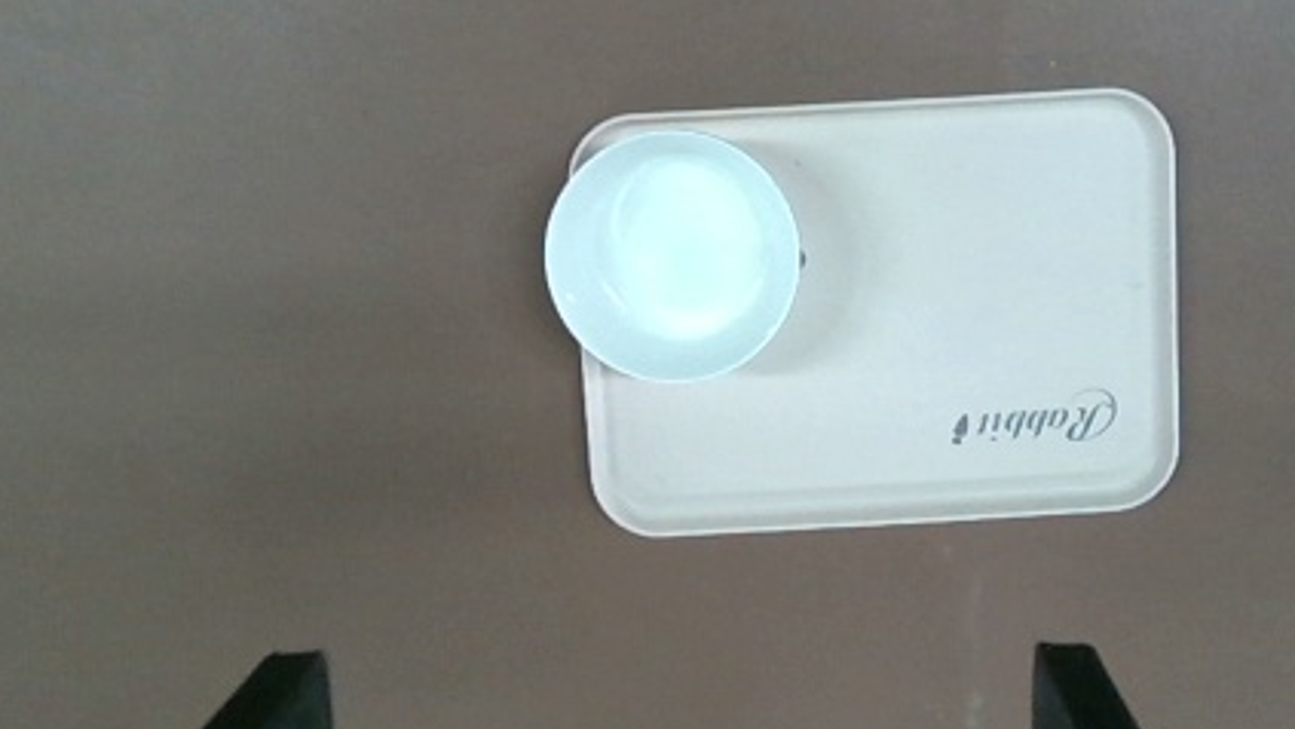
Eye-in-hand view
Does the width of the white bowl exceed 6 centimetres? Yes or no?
yes
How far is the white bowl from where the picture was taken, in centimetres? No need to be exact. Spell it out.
fifty-nine centimetres
